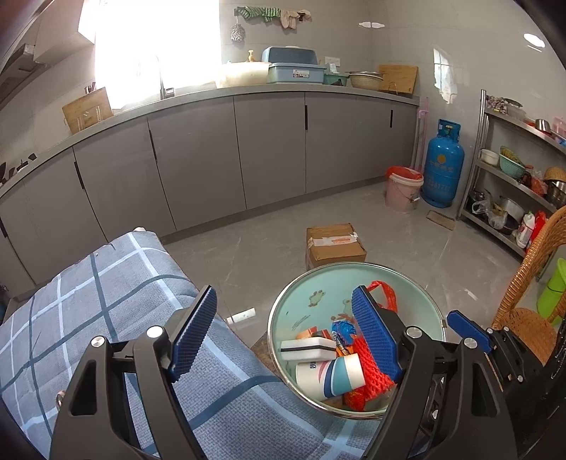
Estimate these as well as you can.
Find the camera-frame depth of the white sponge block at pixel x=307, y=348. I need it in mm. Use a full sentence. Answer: The depth of the white sponge block at pixel x=307, y=348 is 231 mm.
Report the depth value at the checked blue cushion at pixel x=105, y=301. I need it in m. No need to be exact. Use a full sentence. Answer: The range from the camera to the checked blue cushion at pixel x=105, y=301 is 0.24 m.
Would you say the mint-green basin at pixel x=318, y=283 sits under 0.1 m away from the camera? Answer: No.
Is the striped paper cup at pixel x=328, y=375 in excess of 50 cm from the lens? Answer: No.
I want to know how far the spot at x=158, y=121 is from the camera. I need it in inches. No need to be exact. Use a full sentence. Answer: The spot at x=158, y=121 has a depth from the camera of 31 in.
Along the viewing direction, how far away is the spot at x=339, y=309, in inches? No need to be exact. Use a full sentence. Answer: The z-distance from the camera to the spot at x=339, y=309 is 14 in.
